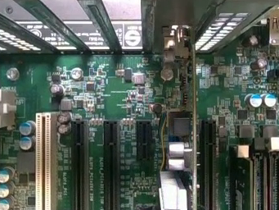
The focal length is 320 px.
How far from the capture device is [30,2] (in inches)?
4.19

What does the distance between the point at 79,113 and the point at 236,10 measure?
0.427 ft

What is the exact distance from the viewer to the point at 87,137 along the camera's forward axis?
21.0 cm

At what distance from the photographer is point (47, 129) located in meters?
0.199

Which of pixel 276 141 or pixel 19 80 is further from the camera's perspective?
pixel 19 80

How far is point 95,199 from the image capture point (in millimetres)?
212

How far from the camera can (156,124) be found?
0.211 metres

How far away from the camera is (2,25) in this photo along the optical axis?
0.450 feet

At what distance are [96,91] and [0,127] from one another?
6.2 cm

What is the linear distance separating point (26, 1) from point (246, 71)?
15.1 cm

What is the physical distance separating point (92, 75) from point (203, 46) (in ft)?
0.245

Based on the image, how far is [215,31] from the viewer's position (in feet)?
0.477

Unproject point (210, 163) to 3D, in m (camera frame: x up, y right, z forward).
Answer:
(-0.038, 0.046, 0.207)

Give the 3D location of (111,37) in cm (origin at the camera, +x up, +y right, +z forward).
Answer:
(3.5, -1.4, 16.7)

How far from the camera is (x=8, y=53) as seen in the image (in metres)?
0.210

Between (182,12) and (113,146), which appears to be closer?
(182,12)

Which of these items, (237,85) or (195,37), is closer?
(195,37)

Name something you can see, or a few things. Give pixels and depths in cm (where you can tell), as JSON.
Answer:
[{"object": "gpu", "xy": [178, 140]}, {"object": "green motherboard", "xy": [106, 84], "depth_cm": 21.2}]
